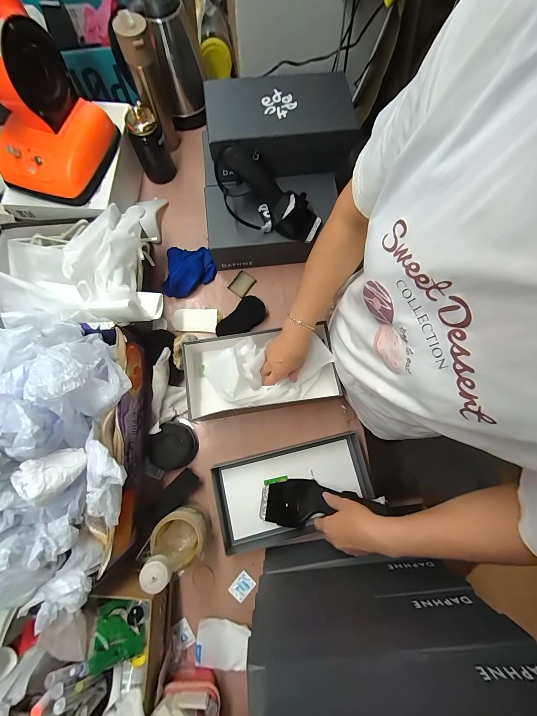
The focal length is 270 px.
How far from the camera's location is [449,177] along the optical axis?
0.210 meters

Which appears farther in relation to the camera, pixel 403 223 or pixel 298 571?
pixel 298 571

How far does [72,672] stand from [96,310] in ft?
1.771

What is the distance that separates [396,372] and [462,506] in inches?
7.91

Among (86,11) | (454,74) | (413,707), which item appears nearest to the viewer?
(454,74)

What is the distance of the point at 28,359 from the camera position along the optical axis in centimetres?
42.3

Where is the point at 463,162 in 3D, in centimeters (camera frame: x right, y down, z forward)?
(14.3, -14.3, 20.1)

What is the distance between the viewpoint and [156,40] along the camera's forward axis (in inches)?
24.74

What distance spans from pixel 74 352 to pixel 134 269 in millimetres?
222

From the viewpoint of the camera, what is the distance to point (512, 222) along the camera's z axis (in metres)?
0.177

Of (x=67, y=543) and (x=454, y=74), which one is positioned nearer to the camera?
(x=454, y=74)

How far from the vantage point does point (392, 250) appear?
26.3 centimetres

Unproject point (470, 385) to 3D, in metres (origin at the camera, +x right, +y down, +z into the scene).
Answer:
(0.170, 0.023, 0.230)

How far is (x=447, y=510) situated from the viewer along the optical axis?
356mm

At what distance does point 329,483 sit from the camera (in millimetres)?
553

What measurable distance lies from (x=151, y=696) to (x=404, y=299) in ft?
2.214

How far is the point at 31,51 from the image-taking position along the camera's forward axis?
1.412 feet

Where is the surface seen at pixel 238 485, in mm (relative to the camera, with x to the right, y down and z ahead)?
(-63, 265, 570)

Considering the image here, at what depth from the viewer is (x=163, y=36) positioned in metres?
0.623

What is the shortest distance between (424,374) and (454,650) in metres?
0.281

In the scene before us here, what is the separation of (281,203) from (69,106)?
0.441 meters

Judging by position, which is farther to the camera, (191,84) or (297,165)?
(191,84)

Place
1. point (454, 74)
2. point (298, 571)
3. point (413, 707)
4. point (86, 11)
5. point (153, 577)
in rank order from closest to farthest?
point (454, 74), point (413, 707), point (153, 577), point (298, 571), point (86, 11)
